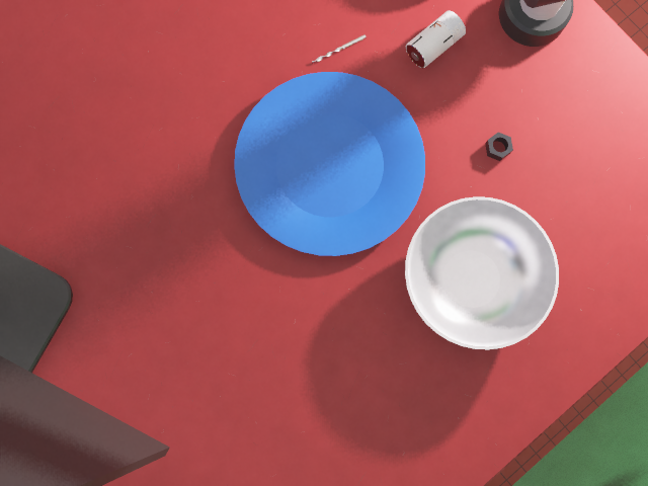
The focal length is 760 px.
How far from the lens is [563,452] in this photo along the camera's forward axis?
1.357m

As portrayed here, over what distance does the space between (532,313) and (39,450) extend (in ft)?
1.683

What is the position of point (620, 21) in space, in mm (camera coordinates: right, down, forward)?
(615, -460, 1581)

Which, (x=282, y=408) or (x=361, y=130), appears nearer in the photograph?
(x=282, y=408)

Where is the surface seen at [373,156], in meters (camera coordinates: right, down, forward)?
(0.054, -0.095, 0.835)

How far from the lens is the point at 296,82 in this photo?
83.8 centimetres

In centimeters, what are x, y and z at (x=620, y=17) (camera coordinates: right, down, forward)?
(61.6, -46.9, 158.3)

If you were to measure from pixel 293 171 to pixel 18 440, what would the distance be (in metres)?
0.469

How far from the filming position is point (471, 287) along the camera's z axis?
2.655 feet

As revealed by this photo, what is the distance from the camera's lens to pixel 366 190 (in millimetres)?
827

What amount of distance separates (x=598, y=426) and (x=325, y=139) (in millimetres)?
817

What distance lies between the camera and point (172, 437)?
78.0 centimetres

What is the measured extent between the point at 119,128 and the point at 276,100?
0.578ft

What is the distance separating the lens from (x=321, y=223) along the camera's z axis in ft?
2.680

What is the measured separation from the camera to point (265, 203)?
81.6 centimetres

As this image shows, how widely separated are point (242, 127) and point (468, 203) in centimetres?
25.6

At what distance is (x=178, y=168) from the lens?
833 mm

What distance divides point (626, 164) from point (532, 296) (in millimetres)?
192

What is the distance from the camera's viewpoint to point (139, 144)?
2.749ft
